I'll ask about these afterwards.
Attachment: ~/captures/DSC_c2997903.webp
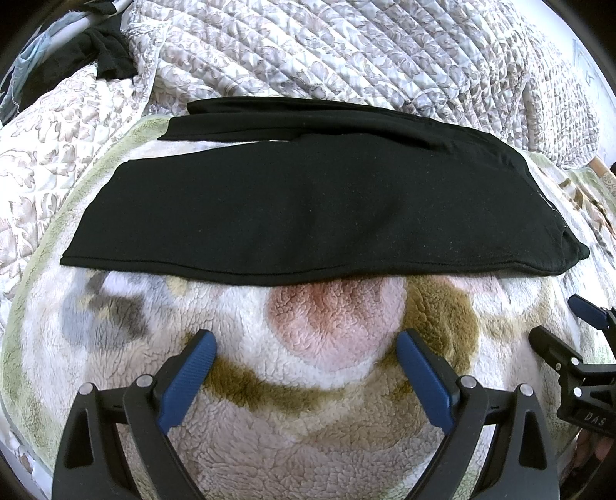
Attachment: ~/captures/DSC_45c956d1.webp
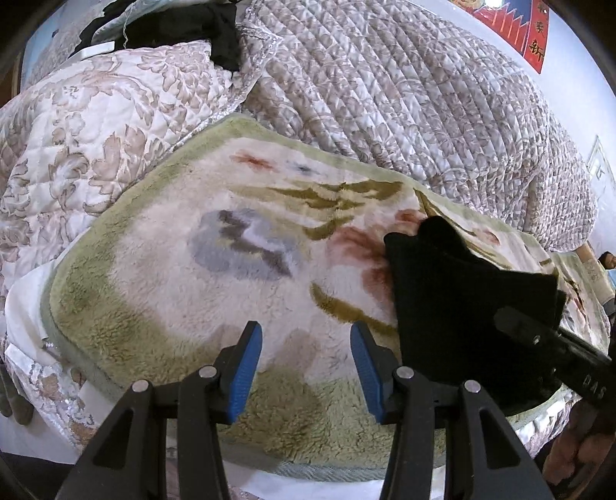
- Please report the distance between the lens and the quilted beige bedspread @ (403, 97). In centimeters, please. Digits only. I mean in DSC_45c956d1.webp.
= 39.1
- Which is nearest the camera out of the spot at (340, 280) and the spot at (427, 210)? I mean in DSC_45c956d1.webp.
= spot at (340, 280)
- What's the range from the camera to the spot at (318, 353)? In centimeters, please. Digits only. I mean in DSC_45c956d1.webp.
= 14.5
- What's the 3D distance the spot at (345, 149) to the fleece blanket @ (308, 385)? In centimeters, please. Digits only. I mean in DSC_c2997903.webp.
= 20.9
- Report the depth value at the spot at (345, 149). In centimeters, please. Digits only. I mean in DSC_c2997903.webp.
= 21.4
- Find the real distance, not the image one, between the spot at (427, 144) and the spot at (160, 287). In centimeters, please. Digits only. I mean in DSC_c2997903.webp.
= 31.1
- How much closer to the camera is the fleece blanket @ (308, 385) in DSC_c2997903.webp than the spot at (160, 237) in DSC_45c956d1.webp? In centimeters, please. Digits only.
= 6.8
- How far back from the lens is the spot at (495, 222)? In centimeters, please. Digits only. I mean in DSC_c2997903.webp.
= 15.8
